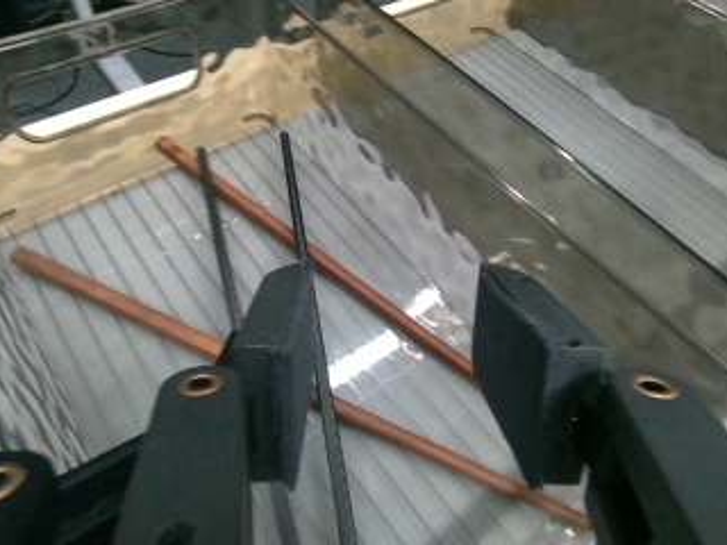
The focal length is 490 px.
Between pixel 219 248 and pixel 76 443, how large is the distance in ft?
0.318

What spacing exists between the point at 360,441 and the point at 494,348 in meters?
0.106

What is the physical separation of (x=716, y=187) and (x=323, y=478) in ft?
0.880

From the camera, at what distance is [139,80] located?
0.234 m

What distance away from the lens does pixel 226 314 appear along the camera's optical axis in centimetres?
20.9

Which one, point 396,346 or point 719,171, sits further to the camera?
point 719,171

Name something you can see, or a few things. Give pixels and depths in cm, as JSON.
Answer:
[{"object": "black chopstick", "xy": [298, 216], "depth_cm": 23.6}]

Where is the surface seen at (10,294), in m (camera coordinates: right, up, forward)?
(-0.138, -0.008, 0.188)

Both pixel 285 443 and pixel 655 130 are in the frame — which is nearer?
pixel 285 443

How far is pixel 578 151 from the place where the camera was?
29.1cm

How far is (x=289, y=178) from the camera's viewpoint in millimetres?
249

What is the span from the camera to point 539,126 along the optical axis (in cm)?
30.0

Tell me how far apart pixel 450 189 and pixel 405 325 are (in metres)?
0.061

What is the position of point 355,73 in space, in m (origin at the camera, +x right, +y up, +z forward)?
(-0.003, 0.080, 0.199)

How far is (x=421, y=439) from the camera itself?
0.595 feet

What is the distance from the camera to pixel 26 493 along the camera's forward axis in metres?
0.053

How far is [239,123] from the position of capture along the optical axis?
0.267m

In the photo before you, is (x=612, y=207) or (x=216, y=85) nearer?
(x=612, y=207)
